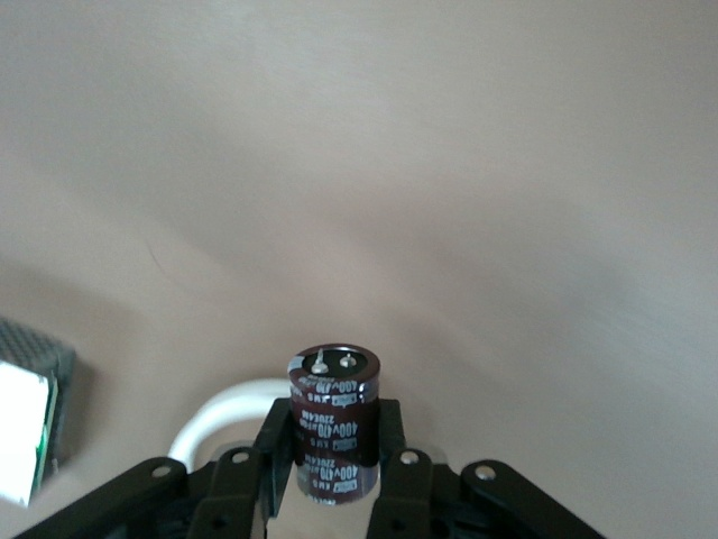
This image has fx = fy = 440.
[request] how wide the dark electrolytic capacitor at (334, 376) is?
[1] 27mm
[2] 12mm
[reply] 1
